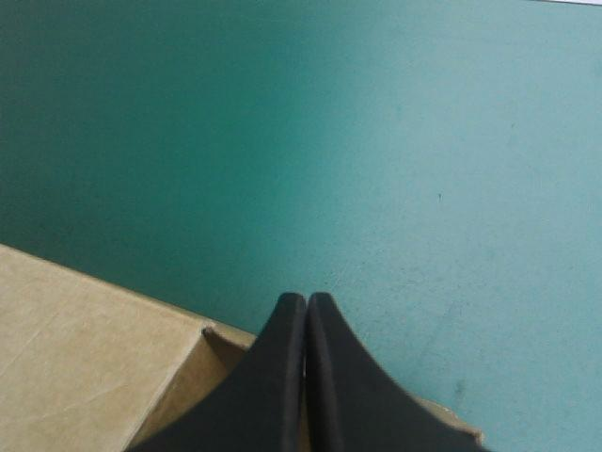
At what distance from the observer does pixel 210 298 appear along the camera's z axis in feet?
1.255

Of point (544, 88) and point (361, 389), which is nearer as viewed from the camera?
point (361, 389)

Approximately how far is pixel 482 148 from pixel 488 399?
19.3 cm

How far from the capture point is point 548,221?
1.171 feet

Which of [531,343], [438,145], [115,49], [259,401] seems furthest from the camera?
[115,49]

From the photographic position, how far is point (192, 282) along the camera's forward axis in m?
0.391

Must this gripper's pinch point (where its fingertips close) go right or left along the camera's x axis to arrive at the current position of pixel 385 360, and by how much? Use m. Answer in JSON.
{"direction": "right", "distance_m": 0.061}

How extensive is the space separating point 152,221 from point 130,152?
8.0cm

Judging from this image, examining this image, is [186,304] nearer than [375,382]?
No

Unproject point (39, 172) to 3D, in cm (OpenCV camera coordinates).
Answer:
(-25.6, -3.1, 46.1)

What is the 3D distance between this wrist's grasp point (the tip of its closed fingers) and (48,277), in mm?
109

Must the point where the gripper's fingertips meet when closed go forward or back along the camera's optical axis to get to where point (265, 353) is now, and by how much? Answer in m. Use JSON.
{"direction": "back", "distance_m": 0.034}

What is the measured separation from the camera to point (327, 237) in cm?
38.2

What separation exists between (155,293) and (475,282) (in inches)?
10.11

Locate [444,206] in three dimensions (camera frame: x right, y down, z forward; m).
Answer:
(0.116, 0.002, 0.374)

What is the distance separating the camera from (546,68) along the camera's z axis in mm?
406

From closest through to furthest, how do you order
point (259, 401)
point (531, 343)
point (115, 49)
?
point (259, 401) → point (531, 343) → point (115, 49)

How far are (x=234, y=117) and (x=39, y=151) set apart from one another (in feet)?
0.663

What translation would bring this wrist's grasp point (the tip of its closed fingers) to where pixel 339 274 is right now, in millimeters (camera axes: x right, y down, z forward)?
(30, 24, 247)

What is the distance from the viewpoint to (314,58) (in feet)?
1.483

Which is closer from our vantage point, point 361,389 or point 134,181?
point 361,389

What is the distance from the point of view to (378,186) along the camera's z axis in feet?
1.283

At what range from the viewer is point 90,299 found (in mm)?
167

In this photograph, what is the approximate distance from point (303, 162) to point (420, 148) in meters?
0.102

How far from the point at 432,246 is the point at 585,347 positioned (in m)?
0.121

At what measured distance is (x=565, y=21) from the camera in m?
0.420

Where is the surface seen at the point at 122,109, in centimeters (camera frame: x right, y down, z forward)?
(-17.8, -9.5, 47.0)
